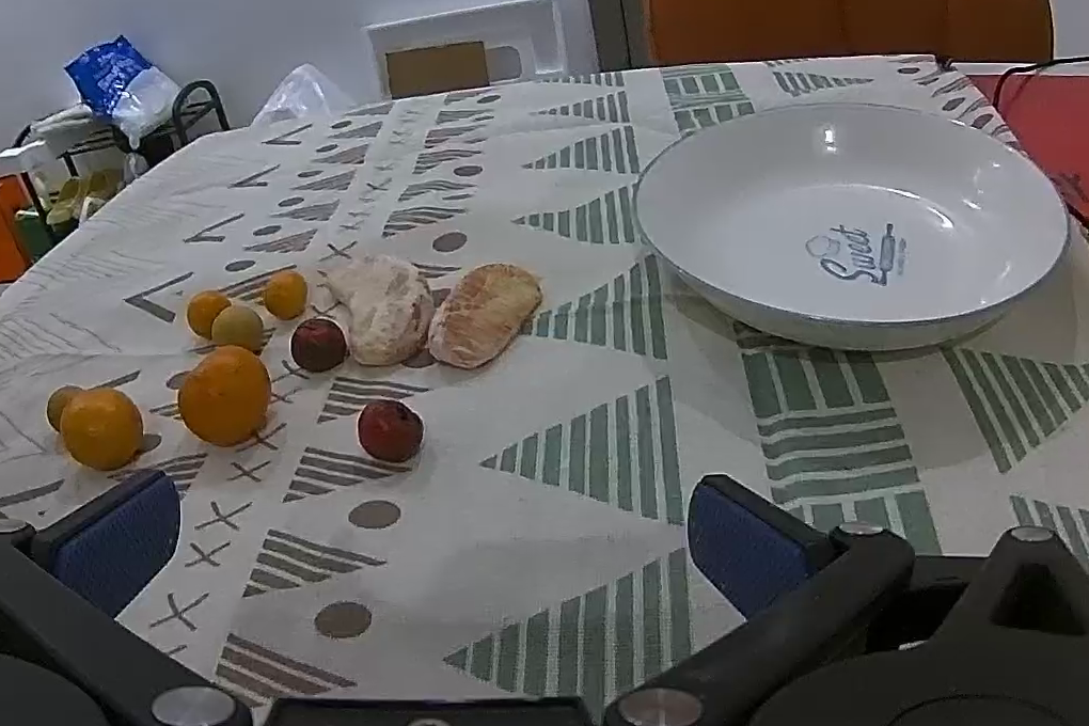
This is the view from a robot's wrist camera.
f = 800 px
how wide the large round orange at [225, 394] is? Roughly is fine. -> ~4 cm
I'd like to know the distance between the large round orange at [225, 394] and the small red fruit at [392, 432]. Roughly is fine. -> ~8 cm
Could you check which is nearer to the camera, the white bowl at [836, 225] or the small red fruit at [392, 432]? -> The small red fruit
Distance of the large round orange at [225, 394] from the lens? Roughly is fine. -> ~32 cm
